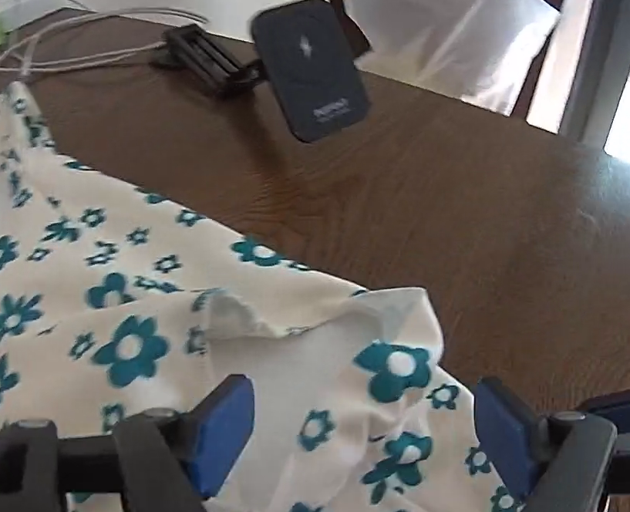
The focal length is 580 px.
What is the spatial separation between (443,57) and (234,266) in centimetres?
53.5

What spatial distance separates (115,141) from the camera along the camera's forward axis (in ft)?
1.292

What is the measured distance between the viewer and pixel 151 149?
0.386 m

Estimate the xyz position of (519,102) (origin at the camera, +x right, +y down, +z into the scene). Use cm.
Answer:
(28.4, -21.6, 75.1)

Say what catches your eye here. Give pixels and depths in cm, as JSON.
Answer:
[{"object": "brown table", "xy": [483, 204], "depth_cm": 34.4}, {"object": "flowered garment", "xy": [58, 312], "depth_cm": 26.5}]

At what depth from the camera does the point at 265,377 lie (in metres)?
0.236

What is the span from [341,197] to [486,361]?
13.9 cm

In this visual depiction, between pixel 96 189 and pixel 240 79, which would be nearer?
pixel 96 189

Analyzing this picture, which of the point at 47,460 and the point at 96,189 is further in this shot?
the point at 96,189

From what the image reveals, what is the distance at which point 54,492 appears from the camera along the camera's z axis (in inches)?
2.83

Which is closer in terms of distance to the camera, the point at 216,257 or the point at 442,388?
the point at 442,388

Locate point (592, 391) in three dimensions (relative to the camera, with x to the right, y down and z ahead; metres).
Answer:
(0.129, 0.065, 0.243)

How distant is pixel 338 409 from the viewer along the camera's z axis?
0.704ft

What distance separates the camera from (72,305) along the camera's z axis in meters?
0.266

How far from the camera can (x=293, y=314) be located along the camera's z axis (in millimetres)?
265

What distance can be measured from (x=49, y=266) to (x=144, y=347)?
0.106 metres

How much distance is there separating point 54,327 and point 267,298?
10.5cm

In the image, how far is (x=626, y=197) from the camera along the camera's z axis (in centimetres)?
35.8
